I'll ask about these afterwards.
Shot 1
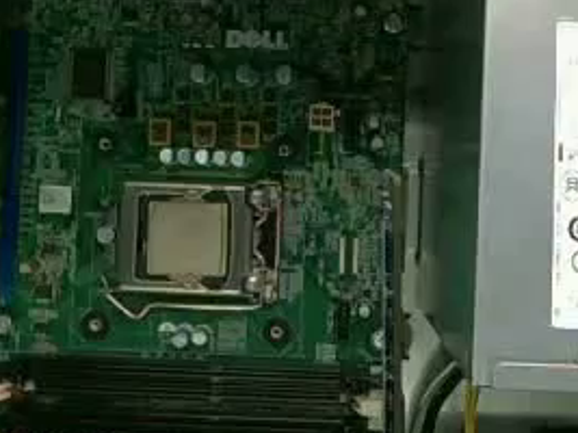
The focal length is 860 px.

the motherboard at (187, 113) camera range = 35.9 centimetres
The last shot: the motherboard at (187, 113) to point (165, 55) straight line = 2.6 centimetres
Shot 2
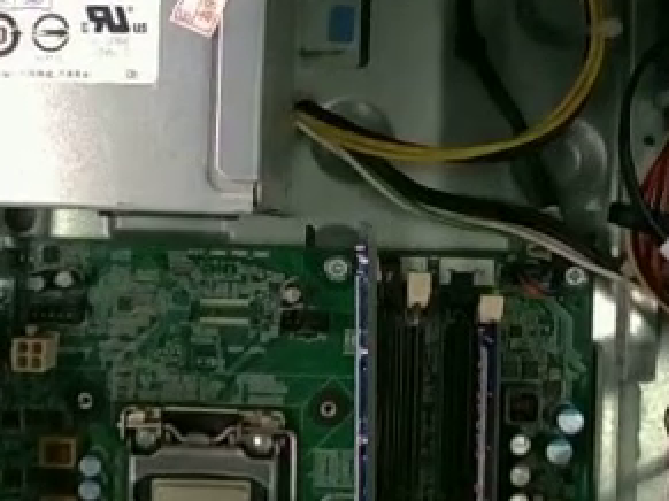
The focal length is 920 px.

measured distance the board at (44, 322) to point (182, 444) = 5.6 centimetres
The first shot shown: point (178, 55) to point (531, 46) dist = 18.2 centimetres
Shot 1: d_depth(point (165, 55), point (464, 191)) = 11.9 centimetres
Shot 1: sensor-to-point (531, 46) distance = 21.4 centimetres
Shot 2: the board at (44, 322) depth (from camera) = 27.6 centimetres
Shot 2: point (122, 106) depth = 13.7 centimetres
